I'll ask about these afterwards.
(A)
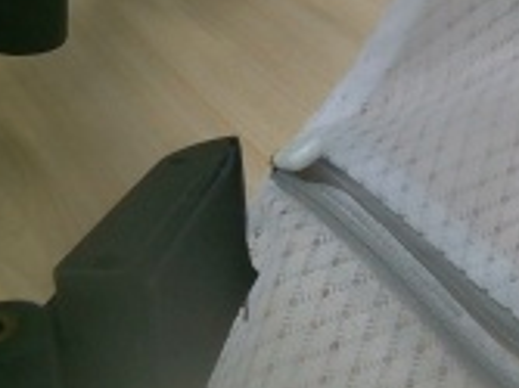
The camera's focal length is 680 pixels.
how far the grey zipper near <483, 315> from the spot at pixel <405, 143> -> The 3D distance between the grey zipper near <483, 315> and the spot at pixel <405, 143> comes to 0.053 metres.
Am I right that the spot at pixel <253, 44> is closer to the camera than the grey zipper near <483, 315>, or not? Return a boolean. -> false
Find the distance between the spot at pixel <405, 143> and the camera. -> Along the camera's viewing axis, the spot at pixel <405, 143> is 0.182 metres out.
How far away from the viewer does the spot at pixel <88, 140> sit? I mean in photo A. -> The distance from the camera to the spot at pixel <88, 140> comes out to 0.256 metres.
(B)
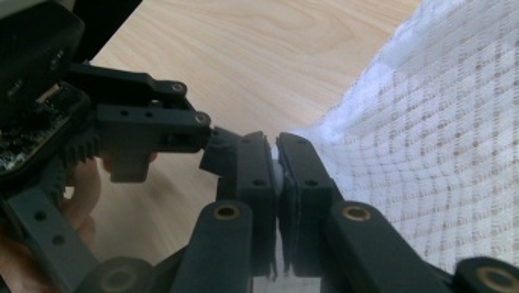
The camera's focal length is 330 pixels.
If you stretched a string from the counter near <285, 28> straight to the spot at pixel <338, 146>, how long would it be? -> Taking depth into account, the counter near <285, 28> and the spot at pixel <338, 146> are 0.104 metres apart.
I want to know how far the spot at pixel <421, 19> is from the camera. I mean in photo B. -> The spot at pixel <421, 19> is at a depth of 0.144 metres.
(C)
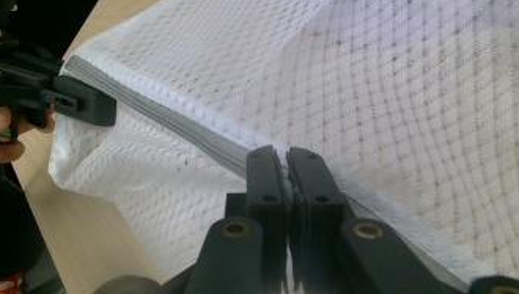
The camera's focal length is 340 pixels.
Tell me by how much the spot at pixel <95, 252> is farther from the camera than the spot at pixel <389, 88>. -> The spot at pixel <95, 252> is more remote from the camera than the spot at pixel <389, 88> by 0.092 metres.
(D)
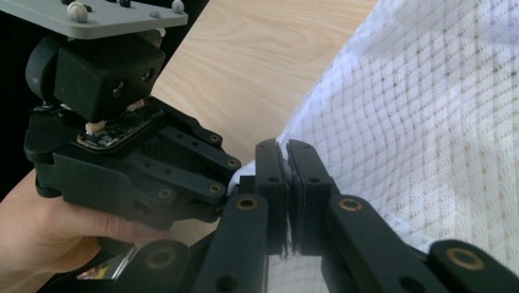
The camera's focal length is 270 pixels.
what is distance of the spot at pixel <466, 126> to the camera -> The camera depth at the spot at pixel <466, 126> is 0.132 metres.
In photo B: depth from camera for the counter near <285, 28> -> The counter near <285, 28> lies at roughly 0.227 metres from the camera.
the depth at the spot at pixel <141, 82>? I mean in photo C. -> The camera depth at the spot at pixel <141, 82> is 0.168 metres.
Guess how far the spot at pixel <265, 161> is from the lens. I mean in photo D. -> The distance from the camera to the spot at pixel <265, 161> comes out to 0.088 metres.
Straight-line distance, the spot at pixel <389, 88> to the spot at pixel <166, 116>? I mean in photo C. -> The straight-line distance between the spot at pixel <389, 88> and the spot at pixel <166, 116> is 0.106 metres.
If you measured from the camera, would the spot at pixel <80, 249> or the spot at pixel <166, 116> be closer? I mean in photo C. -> In the depth comparison of the spot at pixel <80, 249> and the spot at pixel <166, 116>, the closer one is the spot at pixel <166, 116>.
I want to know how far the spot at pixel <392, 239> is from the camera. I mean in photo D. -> From the lens, the spot at pixel <392, 239> is about 0.055 metres away.
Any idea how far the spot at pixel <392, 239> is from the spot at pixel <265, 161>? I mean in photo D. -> The Euclidean distance from the spot at pixel <392, 239> to the spot at pixel <265, 161> measures 0.045 metres.
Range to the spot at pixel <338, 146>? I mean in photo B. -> The distance from the camera to the spot at pixel <338, 146> comes out to 0.166 metres.
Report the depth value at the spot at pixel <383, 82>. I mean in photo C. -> The estimated depth of the spot at pixel <383, 82> from the camera is 0.166 metres.
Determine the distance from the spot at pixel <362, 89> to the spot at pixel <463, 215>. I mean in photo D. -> Measured point to point, the spot at pixel <362, 89> and the spot at pixel <463, 215> are 0.080 metres apart.
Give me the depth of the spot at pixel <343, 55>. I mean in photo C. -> Looking through the camera, the spot at pixel <343, 55> is about 0.178 metres away.
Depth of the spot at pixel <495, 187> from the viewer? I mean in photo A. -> The spot at pixel <495, 187> lies at roughly 0.162 metres from the camera.
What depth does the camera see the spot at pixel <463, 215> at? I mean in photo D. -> The estimated depth of the spot at pixel <463, 215> from the camera is 0.124 metres.
